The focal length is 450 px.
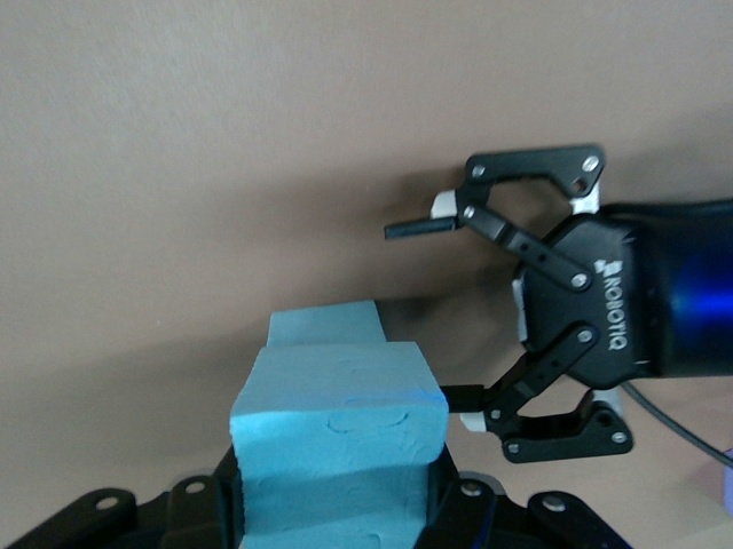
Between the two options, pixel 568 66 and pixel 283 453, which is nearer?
pixel 283 453

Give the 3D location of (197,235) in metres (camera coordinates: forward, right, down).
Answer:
(0.235, -0.092, -0.024)

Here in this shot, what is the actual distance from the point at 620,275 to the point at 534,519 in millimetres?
119

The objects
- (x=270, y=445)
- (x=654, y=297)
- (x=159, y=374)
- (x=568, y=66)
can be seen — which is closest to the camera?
(x=270, y=445)

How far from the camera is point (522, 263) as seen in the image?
19.8cm

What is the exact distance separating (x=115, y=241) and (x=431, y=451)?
0.195 metres

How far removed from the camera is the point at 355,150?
234 mm

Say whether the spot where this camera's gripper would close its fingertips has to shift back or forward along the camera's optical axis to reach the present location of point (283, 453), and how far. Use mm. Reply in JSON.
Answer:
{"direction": "back", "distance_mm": 42}

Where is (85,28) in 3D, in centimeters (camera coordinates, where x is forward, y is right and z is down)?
(19.8, -12.8, -11.3)

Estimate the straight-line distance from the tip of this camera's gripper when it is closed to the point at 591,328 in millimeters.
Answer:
115

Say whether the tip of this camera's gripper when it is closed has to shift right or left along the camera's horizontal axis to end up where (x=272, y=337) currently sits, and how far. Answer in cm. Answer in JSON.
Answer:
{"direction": "left", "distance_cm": 3.9}

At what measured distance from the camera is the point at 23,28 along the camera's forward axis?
0.638 feet

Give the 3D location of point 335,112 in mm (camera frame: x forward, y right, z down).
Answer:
(226, -18, -85)

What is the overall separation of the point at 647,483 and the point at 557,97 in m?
0.310

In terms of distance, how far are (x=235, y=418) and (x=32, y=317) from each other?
0.186 meters

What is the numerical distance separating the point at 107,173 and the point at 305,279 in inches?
4.45

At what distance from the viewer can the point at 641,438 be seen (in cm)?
33.5

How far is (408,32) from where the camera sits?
0.719ft

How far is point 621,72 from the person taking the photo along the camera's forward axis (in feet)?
0.791

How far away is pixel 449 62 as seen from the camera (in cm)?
22.6

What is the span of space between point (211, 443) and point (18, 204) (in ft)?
0.558

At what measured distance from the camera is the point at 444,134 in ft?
0.781

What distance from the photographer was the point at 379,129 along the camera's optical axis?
232mm

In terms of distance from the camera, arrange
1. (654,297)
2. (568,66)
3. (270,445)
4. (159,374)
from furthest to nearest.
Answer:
(159,374), (568,66), (654,297), (270,445)

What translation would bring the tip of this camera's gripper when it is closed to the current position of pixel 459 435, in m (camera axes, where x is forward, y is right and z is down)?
(0.142, 0.072, 0.046)

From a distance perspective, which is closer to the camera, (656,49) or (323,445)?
(323,445)

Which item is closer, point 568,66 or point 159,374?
point 568,66
